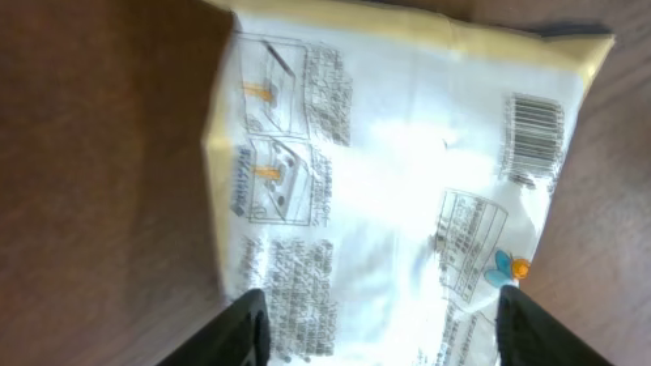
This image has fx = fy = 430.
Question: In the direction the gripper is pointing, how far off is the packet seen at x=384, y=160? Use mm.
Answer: Roughly 44 millimetres

